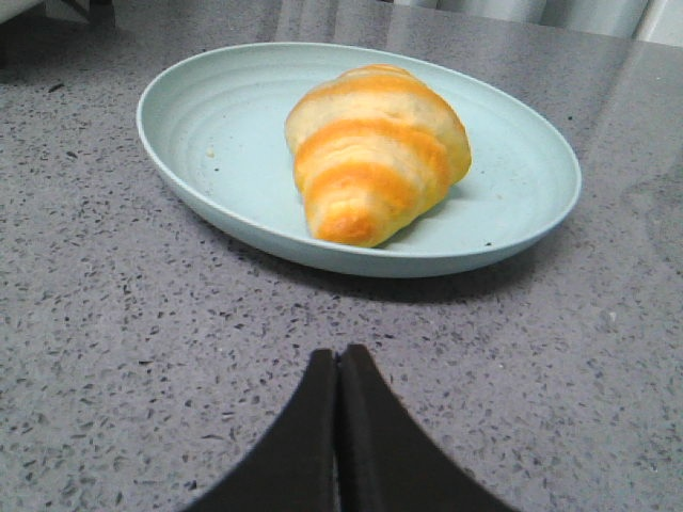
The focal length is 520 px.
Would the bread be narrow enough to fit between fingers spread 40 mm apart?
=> no
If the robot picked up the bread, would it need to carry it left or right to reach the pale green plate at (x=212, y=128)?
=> left
